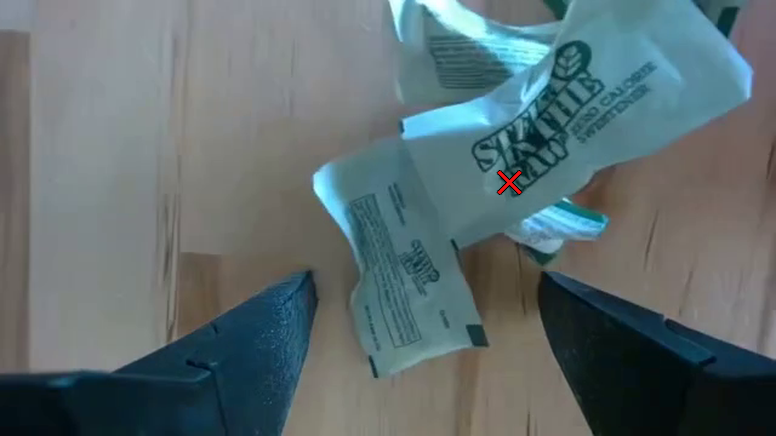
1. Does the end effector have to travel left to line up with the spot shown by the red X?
No
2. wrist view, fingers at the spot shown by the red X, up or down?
Up
